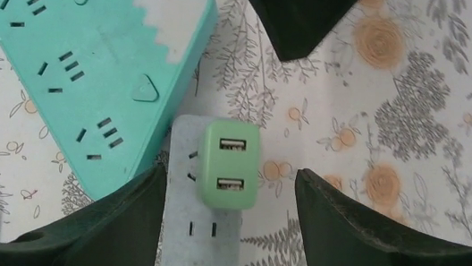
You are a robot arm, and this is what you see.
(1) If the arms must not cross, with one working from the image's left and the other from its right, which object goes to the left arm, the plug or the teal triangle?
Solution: The teal triangle
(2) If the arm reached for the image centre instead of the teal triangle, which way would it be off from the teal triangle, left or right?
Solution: Right
